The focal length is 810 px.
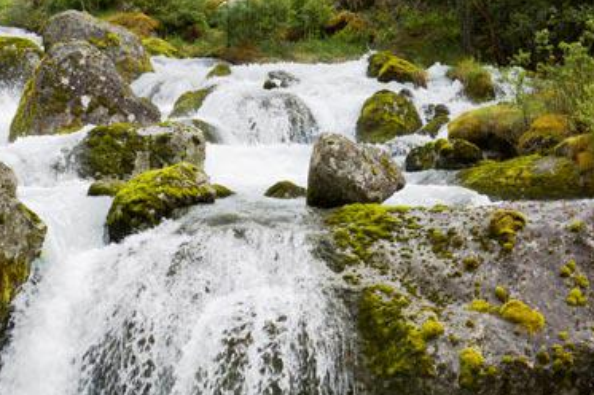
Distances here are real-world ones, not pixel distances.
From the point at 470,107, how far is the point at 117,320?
12.2 metres

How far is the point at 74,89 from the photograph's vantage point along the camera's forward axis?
1723cm

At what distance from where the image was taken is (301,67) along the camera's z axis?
2346cm

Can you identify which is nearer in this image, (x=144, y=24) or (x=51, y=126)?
(x=51, y=126)

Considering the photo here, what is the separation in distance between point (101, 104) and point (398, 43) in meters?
13.0

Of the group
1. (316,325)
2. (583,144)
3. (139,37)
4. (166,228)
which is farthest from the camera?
(139,37)

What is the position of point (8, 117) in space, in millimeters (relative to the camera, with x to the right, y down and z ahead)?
(-6369, -1914, 19777)

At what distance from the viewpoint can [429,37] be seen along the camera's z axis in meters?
27.4

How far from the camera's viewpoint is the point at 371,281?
8722mm

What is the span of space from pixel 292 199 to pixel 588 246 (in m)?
4.75

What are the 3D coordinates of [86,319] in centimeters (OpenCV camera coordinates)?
(-218, 126, 955)

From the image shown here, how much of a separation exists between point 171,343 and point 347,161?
3.55m

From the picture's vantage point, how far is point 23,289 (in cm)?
996

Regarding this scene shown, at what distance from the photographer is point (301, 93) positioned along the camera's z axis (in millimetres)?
20138

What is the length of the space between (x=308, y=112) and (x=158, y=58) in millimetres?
7352

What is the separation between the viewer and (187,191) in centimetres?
1154

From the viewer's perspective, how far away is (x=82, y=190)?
1214cm

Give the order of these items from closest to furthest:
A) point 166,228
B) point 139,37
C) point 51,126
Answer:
1. point 166,228
2. point 51,126
3. point 139,37

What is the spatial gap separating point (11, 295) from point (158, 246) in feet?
5.05

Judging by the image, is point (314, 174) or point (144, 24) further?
point (144, 24)

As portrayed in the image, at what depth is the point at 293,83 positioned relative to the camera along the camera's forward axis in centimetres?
2148

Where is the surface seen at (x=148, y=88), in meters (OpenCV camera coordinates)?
(-3.69, -2.84, 21.58)

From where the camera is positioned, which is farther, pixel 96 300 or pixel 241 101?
pixel 241 101
